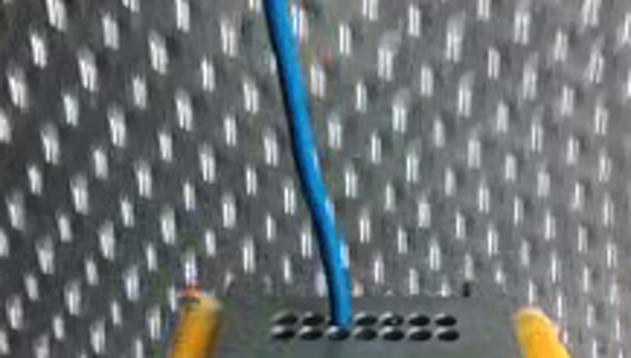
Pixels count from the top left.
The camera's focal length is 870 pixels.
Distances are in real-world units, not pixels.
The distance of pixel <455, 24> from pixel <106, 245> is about 13.0 cm.
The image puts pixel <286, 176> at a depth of 27.1 cm.
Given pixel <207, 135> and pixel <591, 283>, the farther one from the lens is pixel <591, 283>.
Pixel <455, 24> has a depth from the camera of 24.7 cm.
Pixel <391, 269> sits 29.9 cm from the camera.
